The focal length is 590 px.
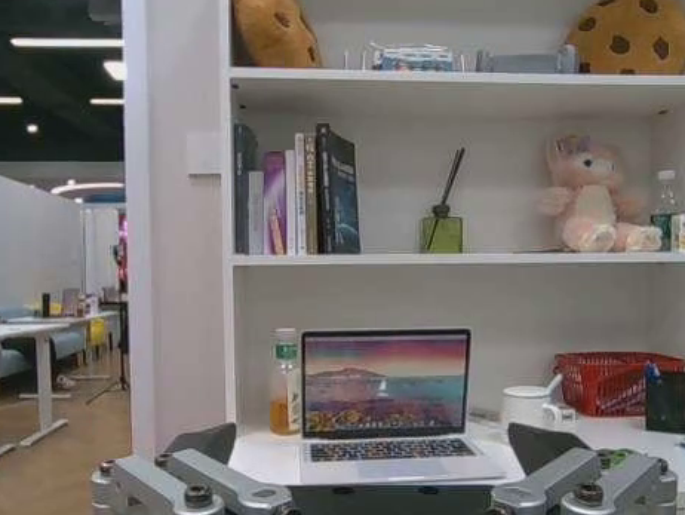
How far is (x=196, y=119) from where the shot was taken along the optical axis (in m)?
1.289

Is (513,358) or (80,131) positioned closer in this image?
(513,358)

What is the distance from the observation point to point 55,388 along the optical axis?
506.2 cm

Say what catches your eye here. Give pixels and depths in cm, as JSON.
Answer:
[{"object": "orange drink bottle", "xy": [285, 383], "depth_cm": 105.6}]

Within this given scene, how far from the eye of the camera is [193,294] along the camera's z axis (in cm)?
127.8

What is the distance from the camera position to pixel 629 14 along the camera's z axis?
123.8cm

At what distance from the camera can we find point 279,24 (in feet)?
3.523

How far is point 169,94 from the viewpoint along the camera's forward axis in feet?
4.221

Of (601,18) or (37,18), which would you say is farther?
(37,18)

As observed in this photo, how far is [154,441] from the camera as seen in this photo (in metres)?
1.259

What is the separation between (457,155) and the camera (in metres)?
1.304

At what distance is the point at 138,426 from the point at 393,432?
595mm

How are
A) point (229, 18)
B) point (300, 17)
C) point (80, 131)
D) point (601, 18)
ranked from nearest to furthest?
point (229, 18) < point (300, 17) < point (601, 18) < point (80, 131)

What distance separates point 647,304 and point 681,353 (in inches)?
6.02

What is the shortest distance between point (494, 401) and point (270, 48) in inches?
34.84

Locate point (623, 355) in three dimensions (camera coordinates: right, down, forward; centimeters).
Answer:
(65.0, 22.8, 132.4)

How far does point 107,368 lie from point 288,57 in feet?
18.184

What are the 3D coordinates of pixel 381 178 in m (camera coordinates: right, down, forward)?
(0.087, -0.171, 1.303)
